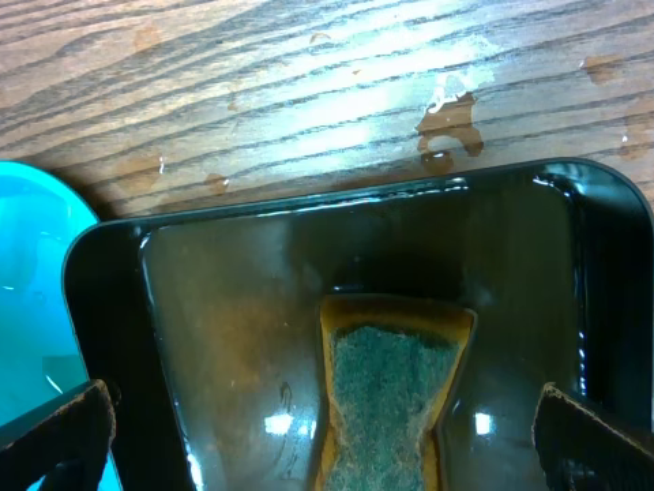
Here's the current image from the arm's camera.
### What is the depth value of the sponge at (394, 375)? Measure in centimeters.
15.3 centimetres.

### Does point (128, 62) lie beyond 30 centimetres of the camera?
Nope.

### Is point (620, 102) farther from the camera than point (270, 349), or is it the other way around?
Point (270, 349).

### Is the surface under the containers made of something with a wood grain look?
Yes, it has a wood grain.

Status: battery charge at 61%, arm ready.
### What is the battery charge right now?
61%

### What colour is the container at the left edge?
Bright turquoise blue.

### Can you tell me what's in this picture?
A sponge with a green scouring side sits in a black tray of water on a wooden surface, with a bright blue container at the left and dark gripper fingertips at the lower edges.

### For point (191, 400) and point (634, 442), whose distance to the camera is larger?
Point (191, 400).

